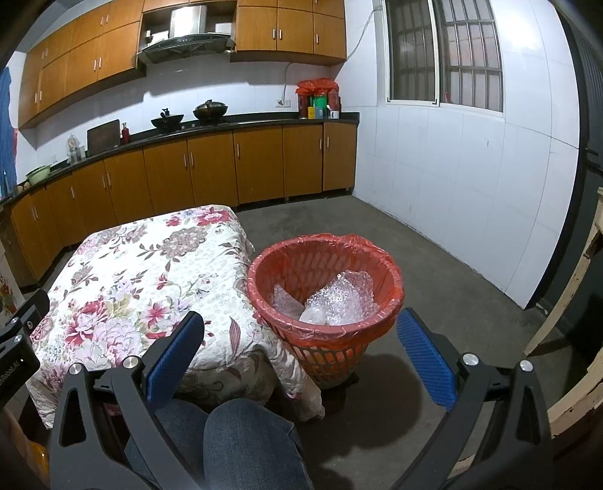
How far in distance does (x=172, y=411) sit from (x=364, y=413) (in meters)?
0.580

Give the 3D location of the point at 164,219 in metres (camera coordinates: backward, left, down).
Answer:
(-0.649, 0.435, -0.081)

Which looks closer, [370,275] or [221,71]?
[370,275]

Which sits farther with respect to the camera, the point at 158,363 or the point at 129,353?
the point at 129,353

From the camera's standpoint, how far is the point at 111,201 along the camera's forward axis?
144.8cm

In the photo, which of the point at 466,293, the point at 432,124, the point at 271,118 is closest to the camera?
the point at 466,293

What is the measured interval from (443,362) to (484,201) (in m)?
1.453

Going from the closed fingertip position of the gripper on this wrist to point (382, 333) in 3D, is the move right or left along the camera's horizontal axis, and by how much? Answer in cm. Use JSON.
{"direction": "right", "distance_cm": 12.6}

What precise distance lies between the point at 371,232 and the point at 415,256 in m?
0.404

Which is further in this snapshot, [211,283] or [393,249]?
[393,249]

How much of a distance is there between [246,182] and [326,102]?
1216mm

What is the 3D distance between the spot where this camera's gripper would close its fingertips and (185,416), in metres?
0.275

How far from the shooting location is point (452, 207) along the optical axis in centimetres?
128.7

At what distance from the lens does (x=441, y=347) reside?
73 millimetres

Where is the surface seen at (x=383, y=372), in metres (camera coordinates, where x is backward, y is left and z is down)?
(-0.687, -0.289, 0.444)

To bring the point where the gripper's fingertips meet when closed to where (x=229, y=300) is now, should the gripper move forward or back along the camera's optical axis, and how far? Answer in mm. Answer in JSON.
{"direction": "forward", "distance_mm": 223}

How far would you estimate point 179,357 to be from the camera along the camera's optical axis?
81mm

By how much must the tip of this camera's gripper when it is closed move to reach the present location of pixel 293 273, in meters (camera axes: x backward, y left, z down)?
(-0.398, 0.017, 0.027)

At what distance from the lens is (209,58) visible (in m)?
1.631

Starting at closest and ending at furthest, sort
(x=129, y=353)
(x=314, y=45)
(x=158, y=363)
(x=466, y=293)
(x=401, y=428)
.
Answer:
(x=158, y=363) → (x=129, y=353) → (x=401, y=428) → (x=466, y=293) → (x=314, y=45)

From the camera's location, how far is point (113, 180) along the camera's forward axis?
1.383m

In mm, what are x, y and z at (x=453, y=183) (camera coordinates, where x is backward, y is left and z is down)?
(-1234, -989, -399)

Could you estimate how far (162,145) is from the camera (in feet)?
4.792

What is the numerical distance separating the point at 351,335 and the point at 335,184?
6.854 ft

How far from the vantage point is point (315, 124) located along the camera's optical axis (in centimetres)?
186.4

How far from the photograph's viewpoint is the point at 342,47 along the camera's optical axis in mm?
1701

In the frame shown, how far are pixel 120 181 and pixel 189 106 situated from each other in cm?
99.9
